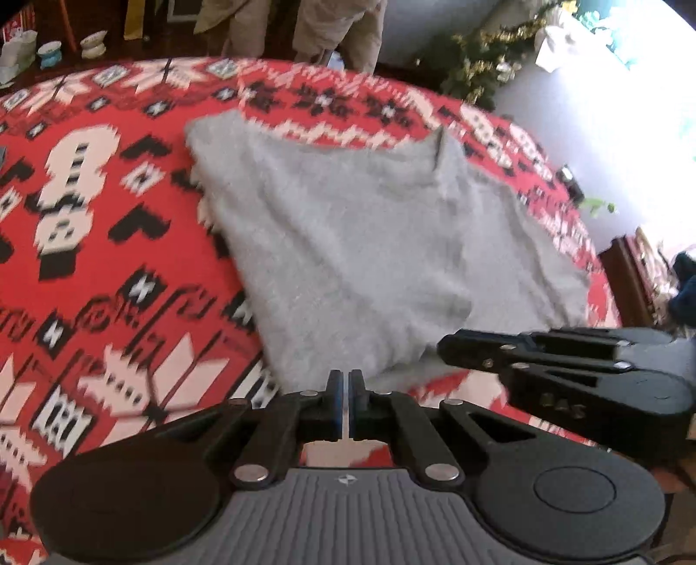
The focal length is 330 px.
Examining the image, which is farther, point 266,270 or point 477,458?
point 266,270

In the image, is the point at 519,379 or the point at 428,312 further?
the point at 428,312

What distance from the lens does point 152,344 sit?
0.536ft

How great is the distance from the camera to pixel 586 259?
0.410 meters

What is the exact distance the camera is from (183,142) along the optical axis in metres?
0.215

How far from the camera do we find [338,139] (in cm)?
28.0

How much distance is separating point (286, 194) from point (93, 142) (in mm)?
181

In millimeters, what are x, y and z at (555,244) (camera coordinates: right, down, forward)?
(276, -78, 363)

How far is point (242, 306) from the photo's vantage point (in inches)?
7.65

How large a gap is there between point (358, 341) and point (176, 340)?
111mm

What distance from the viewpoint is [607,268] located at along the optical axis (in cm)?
65.3

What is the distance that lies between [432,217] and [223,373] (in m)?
0.205

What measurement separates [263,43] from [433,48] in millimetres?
887

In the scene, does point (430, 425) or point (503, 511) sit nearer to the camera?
point (503, 511)

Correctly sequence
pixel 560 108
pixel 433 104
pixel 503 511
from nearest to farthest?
pixel 503 511, pixel 433 104, pixel 560 108

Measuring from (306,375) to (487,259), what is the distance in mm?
207

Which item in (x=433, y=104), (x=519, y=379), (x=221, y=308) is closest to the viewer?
(x=519, y=379)

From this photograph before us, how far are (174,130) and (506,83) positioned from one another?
1530mm

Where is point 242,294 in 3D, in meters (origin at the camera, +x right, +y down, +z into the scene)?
(-0.066, -0.006, 0.197)

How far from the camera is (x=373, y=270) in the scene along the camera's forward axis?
8.75 inches

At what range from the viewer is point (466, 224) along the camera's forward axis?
0.945 feet

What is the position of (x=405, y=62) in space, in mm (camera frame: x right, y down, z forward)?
(289, -1219, 1290)

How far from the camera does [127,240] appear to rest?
175 millimetres
